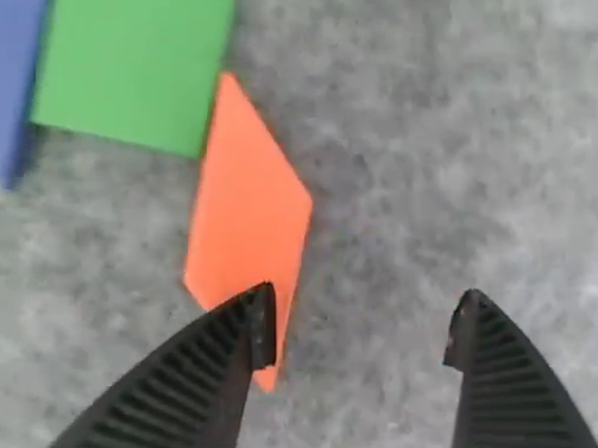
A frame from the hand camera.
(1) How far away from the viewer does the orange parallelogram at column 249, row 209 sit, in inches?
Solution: The depth is 5.0 in.
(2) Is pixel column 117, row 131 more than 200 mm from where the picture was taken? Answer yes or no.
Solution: no
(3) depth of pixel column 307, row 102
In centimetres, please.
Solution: 13.1 cm or so.
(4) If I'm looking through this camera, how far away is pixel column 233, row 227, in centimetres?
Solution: It's about 12.8 cm away.
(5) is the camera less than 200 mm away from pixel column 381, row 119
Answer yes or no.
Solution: yes
